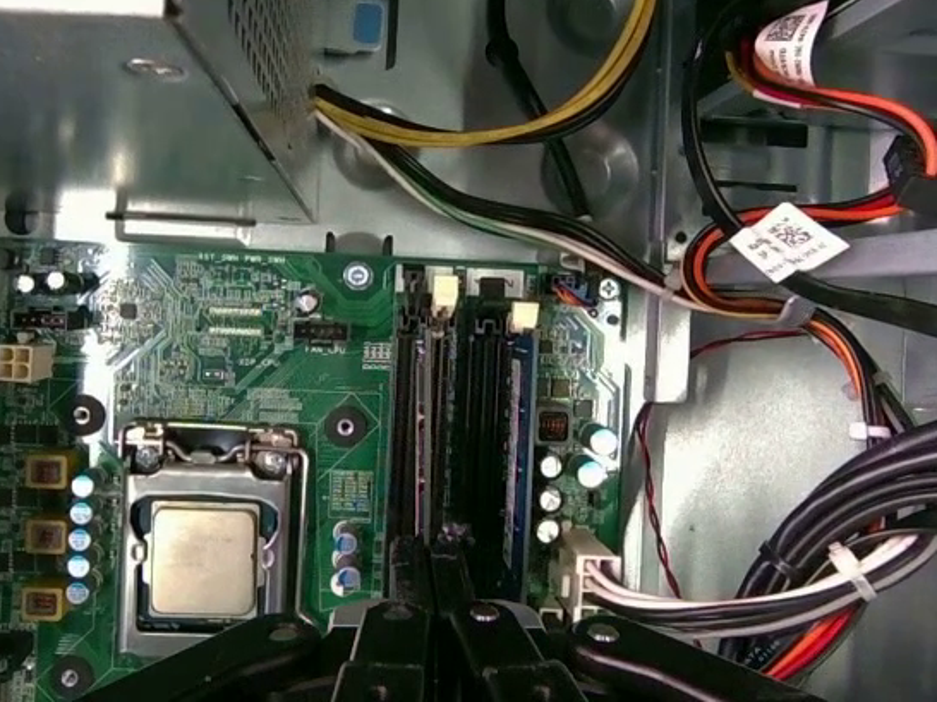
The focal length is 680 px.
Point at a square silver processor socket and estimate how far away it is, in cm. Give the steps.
Location: (203, 546)
Endpoints: (202, 503), (202, 617)
Apparent size = 617 - 503 = 114 px
Actual size ~ 3.2 cm
Depth = focal length * actual size / apparent size = 680 * 3.2 / 114 = 19.1 cm
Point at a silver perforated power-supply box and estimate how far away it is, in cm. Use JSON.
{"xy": [66, 42], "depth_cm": 6.1}
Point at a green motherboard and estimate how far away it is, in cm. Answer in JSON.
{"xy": [12, 371], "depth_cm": 18.1}
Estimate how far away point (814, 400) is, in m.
0.217
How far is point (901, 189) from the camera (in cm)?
12.6
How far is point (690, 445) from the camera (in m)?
0.215
